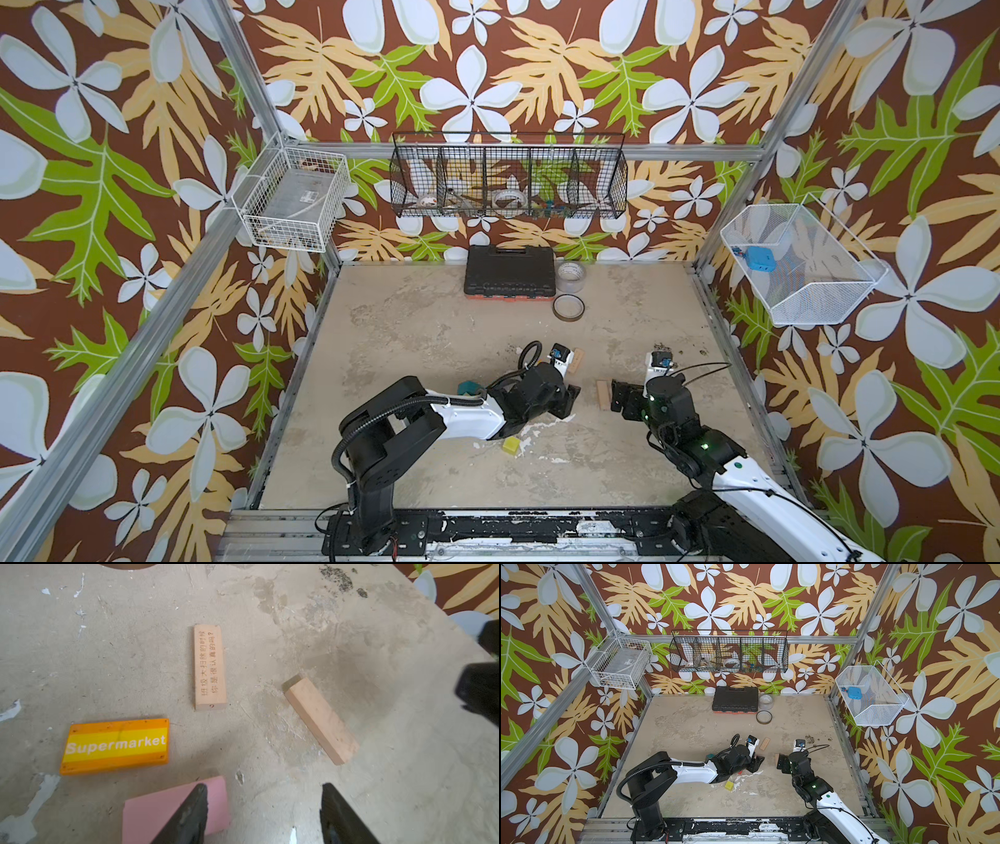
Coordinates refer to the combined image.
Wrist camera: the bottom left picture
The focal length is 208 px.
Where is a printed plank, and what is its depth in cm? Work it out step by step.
Location: (209, 666)
Edge pixels: (207, 624), (211, 707)
Apparent size = sqrt((211 - 207)^2 + (707 - 624)^2) = 83 px
Real size: about 7.5 cm
Distance = focal length * real size / apparent size = 208 * 7.5 / 83 = 18.8 cm
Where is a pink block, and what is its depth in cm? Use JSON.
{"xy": [158, 812], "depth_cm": 12.6}
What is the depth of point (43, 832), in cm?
11.9
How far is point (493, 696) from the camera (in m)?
0.083
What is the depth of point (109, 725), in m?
0.139
